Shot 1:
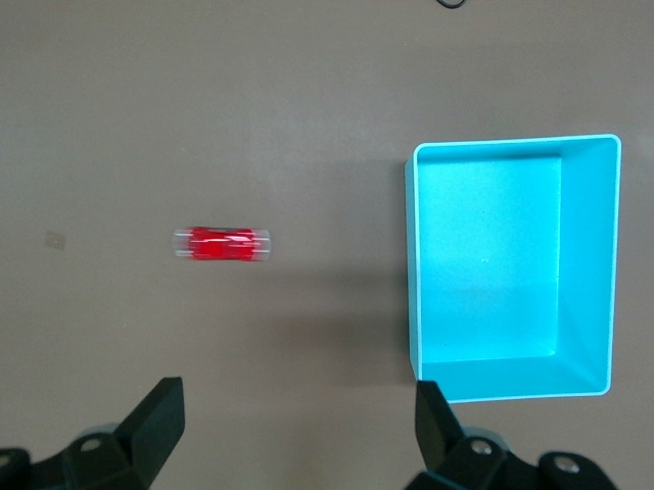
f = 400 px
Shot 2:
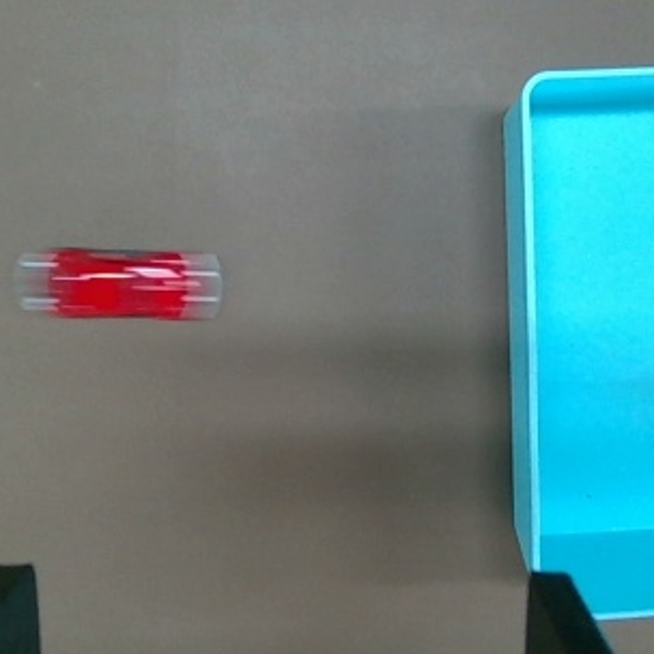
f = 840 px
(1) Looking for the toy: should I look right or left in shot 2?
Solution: left
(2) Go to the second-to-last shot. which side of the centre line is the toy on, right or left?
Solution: left
